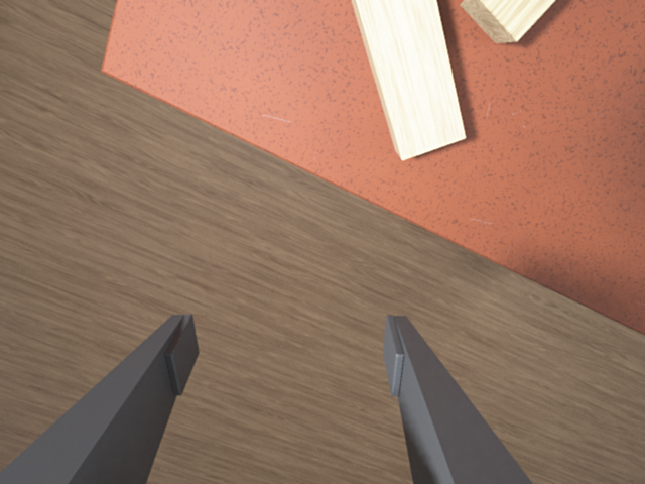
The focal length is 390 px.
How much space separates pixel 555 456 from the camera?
1.645 m

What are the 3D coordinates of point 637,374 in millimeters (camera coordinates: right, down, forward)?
(1178, 495, 1441)

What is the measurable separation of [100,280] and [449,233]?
1.332 m

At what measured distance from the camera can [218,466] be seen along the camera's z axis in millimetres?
1720

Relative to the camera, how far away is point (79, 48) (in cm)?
100.5

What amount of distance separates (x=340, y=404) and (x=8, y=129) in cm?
143.9

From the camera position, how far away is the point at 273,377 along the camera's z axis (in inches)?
58.46

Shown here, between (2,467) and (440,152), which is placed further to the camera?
(2,467)

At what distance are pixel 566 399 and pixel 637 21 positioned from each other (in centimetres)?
165.7

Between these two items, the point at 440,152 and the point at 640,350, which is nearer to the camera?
the point at 440,152

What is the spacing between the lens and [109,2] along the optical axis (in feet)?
3.145

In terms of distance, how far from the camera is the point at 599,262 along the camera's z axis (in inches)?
12.12

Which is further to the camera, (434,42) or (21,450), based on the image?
(21,450)

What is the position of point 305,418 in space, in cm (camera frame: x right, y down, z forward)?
(-6.8, 72.5, 157.9)

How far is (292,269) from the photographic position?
127.7cm

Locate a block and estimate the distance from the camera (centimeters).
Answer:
(411, 73), 22.3 centimeters

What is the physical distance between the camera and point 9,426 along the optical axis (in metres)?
1.634

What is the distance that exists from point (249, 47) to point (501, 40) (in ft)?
0.508
